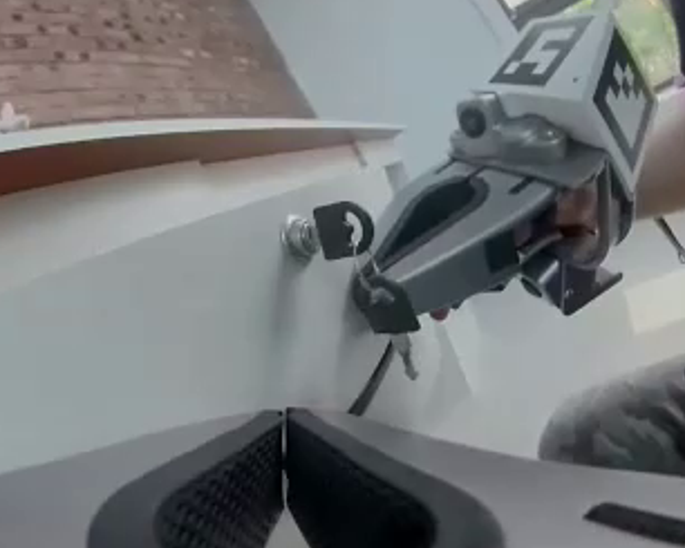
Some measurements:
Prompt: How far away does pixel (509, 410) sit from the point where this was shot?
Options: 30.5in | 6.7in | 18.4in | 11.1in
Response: 30.5in

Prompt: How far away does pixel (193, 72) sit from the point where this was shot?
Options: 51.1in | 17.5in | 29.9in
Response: 51.1in

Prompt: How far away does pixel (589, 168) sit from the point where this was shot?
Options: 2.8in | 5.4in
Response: 5.4in

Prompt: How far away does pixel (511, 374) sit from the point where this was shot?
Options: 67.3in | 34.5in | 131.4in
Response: 34.5in

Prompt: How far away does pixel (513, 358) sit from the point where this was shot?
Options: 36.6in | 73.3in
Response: 36.6in

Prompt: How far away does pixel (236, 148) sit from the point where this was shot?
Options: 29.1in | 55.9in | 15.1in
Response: 15.1in

